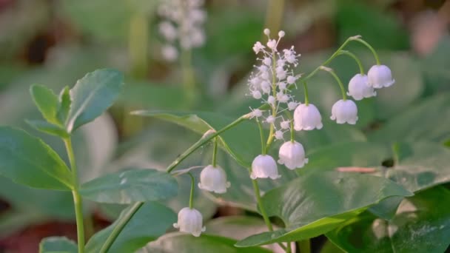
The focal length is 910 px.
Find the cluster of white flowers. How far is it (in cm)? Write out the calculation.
Pixel: (278, 103)
Endpoints: (175, 224), (385, 66)
Span in pixels = sqrt((385 - 175)^2 + (224 - 66)^2) = 263 px
True span: about 6.8 cm
Distance from the camera = focal length * true span / span in pixels = 910 * 6.8 / 263 = 23.5 cm
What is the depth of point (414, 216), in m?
0.26
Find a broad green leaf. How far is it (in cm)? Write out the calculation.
Pixel: (321, 204)
Endpoints: (237, 244), (401, 186)
Span in pixels = sqrt((401 - 237)^2 + (244 - 186)^2) = 174 px
True span: about 4.7 cm
Distance from the camera = focal length * true span / span in pixels = 910 * 4.7 / 174 = 24.6 cm
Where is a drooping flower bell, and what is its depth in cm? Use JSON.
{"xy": [190, 222], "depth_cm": 23.9}
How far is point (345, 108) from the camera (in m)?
0.24
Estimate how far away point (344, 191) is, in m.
0.25
